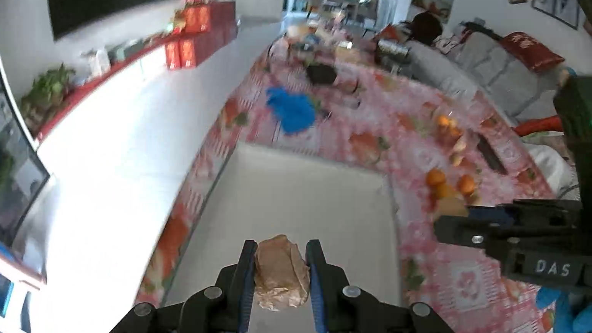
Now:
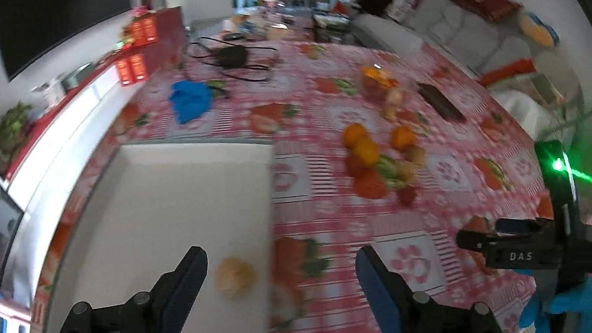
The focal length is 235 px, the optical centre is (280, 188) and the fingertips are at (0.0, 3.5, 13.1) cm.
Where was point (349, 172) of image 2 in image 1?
[432, 208]
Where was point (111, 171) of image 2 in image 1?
[227, 169]
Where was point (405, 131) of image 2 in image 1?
[470, 180]
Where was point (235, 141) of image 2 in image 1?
[353, 168]
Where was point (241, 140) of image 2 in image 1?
[355, 166]
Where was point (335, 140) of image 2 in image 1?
[420, 178]
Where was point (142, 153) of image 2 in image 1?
[259, 157]
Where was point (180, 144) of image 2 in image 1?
[301, 159]
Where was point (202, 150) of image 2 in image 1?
[324, 170]
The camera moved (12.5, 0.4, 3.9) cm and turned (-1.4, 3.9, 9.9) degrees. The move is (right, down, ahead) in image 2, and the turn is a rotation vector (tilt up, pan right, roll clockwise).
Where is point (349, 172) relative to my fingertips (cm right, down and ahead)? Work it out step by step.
Match in image 1: (432, 208)
Lens distortion: too large to triangulate
Estimated depth: about 27.6 cm
Right of the camera: about 8.4 cm
Down from the camera: about -1.9 cm
Offset = (right, down, depth) - fingertips = (8.4, -1.9, 27.6) - (0.0, 3.5, 13.1) = (8.4, -5.4, 14.5) cm
Between the fingers? no
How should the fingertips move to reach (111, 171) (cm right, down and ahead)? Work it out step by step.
Match in image 1: (227, 169)
Lens distortion: too large to triangulate
Estimated depth: about 23.9 cm
Right of the camera: about -21.1 cm
Down from the camera: about -2.1 cm
Offset = (right, down, depth) - fingertips = (-21.1, -2.1, 23.9) - (0.0, 3.5, 13.1) = (-21.1, -5.6, 10.8) cm
Between the fingers? no
